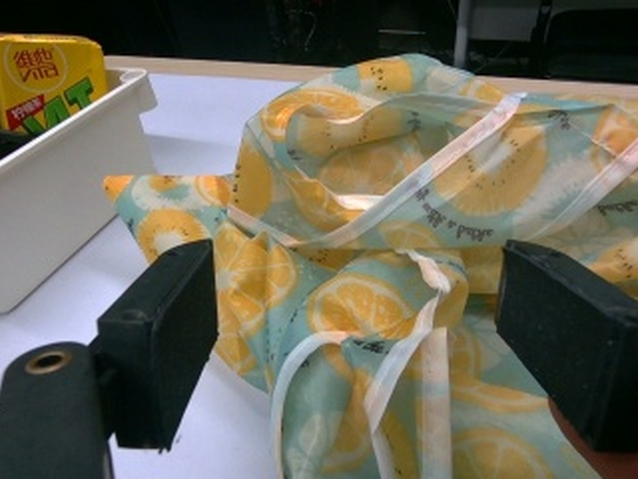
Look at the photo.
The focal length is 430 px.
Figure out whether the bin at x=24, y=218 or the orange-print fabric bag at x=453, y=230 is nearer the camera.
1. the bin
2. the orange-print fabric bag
2. the orange-print fabric bag
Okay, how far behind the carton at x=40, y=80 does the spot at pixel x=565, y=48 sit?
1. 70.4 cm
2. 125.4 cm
1. 70.4 cm
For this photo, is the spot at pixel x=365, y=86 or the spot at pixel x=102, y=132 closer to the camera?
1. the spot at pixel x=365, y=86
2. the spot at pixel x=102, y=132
1. the spot at pixel x=365, y=86
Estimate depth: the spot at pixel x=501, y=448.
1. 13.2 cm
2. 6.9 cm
1. 13.2 cm
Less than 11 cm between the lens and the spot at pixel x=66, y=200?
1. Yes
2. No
2. No
